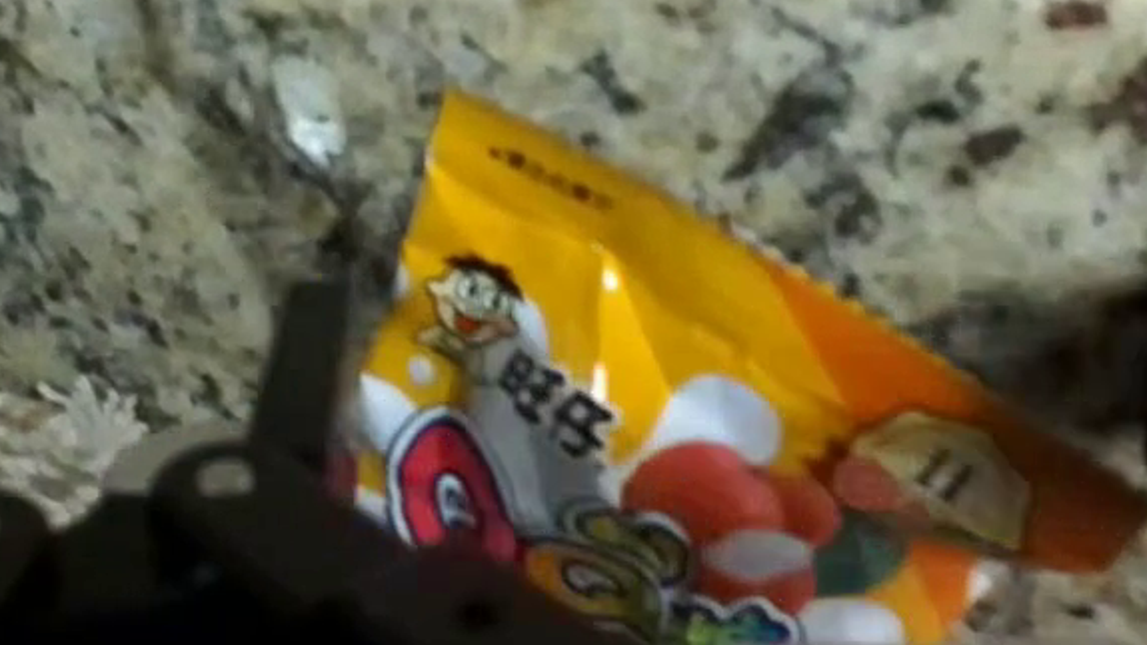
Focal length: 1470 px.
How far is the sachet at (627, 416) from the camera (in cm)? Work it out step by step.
Real span ≈ 7.8 cm
Edge pixels: (393, 293), (977, 600)
Span in pixels = √((977 − 393)² + (600 − 293)²) = 660 px
Depth = focal length × real span ÷ span in pixels = 1470 × 7.8 ÷ 660 = 17.4 cm
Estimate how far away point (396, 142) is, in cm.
18.1
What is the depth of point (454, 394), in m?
0.181
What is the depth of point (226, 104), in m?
0.188
